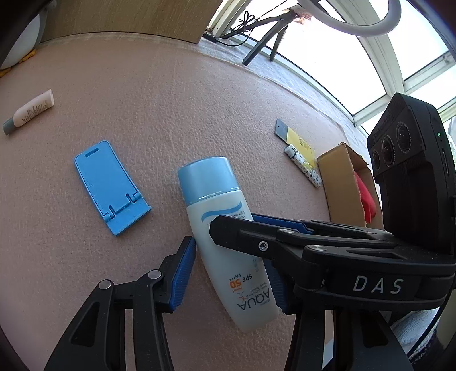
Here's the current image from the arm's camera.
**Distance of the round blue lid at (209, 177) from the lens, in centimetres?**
12.2 cm.

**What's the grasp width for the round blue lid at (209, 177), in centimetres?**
2.8 cm.

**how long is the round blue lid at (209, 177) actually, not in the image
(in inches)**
1.6 in.

